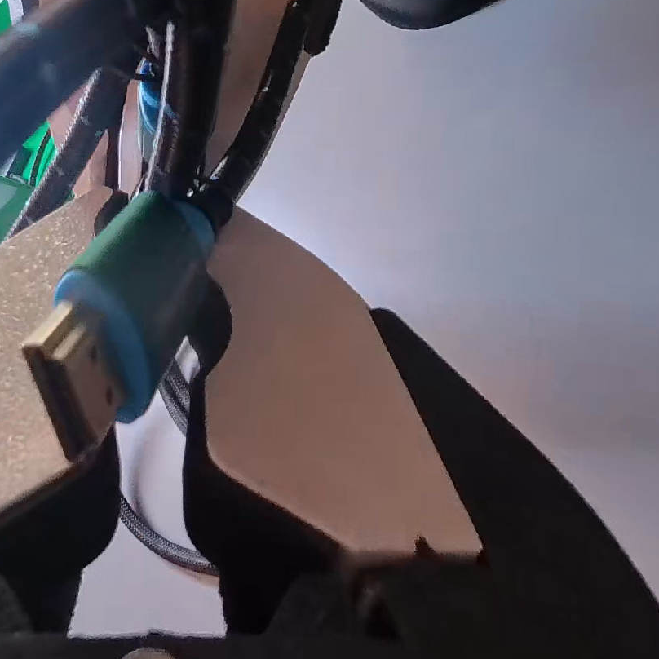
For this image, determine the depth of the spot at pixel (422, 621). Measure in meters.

0.067 meters.

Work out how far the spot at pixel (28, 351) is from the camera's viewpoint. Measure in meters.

0.070 meters.

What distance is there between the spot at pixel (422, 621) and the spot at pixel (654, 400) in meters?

0.160 meters.

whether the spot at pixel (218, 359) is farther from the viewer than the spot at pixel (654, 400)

No.

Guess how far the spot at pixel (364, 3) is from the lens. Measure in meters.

0.322 meters.

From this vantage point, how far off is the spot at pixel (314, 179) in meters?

0.312 meters.

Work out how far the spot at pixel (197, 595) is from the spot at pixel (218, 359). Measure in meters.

0.214 meters.

